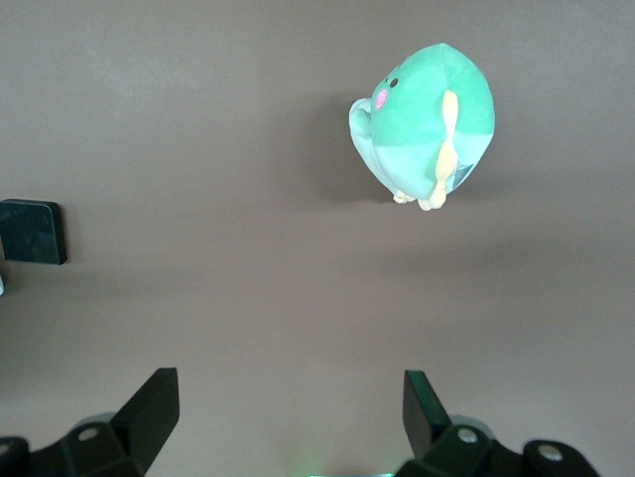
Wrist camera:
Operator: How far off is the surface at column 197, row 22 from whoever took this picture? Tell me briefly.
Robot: About 43.6 cm from the camera.
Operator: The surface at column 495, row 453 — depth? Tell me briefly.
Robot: Depth: 10.1 cm.
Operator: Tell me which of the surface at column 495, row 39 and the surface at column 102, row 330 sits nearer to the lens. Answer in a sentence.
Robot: It's the surface at column 495, row 39.
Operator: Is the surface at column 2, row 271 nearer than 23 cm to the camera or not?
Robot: No.
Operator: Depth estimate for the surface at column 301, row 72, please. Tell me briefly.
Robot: About 45.1 cm.
